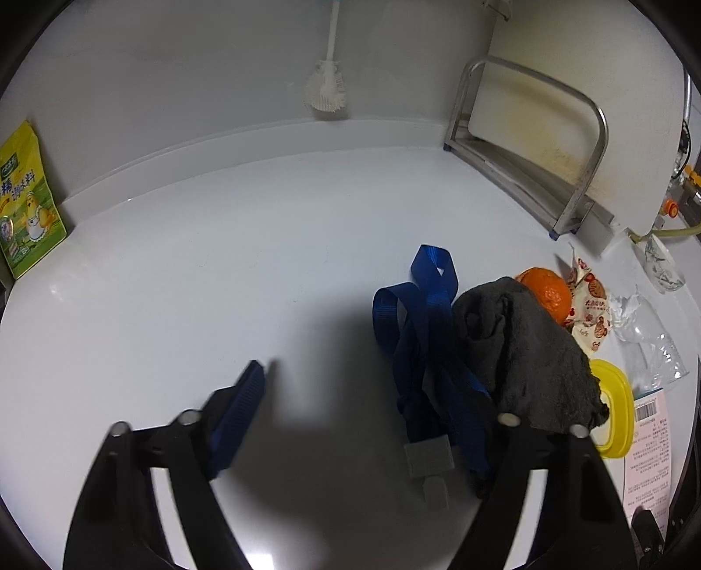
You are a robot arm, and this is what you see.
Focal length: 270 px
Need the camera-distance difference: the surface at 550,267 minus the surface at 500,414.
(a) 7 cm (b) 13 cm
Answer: (b)
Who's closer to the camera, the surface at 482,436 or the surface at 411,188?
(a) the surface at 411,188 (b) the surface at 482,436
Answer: (b)
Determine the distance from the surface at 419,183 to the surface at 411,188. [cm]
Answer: 2 cm
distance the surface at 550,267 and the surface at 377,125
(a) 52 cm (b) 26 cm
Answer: (b)
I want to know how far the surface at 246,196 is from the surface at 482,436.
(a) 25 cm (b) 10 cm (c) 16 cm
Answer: (a)
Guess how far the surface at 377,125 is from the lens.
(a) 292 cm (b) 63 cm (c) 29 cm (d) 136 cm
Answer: (c)
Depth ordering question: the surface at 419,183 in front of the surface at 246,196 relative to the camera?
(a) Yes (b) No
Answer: (b)
